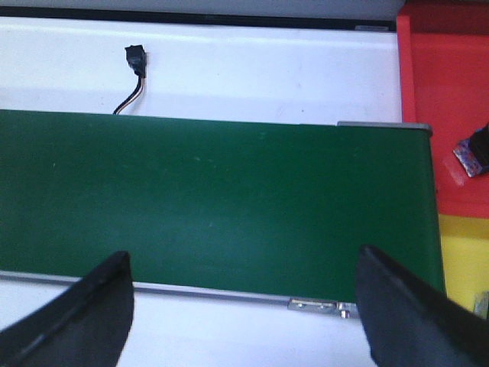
If the yellow tray at (464, 235) gets towed away from the middle of the image, which side goes last, left or right?
Left.

To push the yellow tray at (464, 235) aside, should the gripper travel along the left or right part of the frame?
Right.

Looking at a transparency of this image from its reverse side, is the red tray at (442, 34) to the left or right?
Left.

Is the red tray at (442, 34) less or more of a hazard to an arm working on the left side of the view than to one on the right?
Less.

